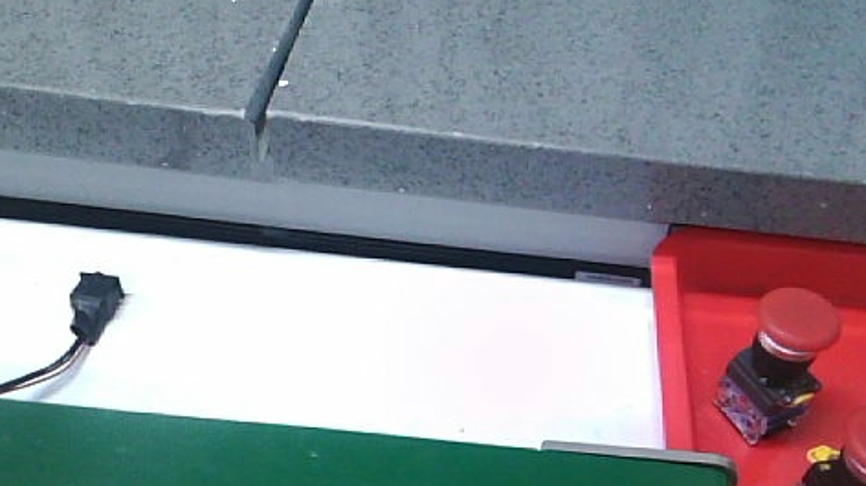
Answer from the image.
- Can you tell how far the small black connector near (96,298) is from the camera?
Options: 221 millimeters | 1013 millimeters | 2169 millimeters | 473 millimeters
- 473 millimeters
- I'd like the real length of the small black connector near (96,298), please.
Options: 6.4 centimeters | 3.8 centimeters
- 3.8 centimeters
